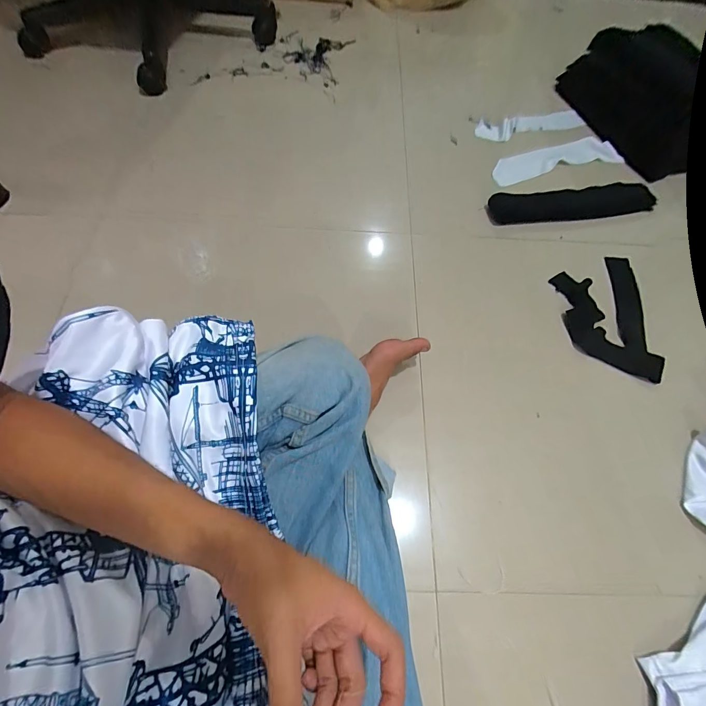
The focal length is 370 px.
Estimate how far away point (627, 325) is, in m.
0.648
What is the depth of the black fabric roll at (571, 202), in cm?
74.5
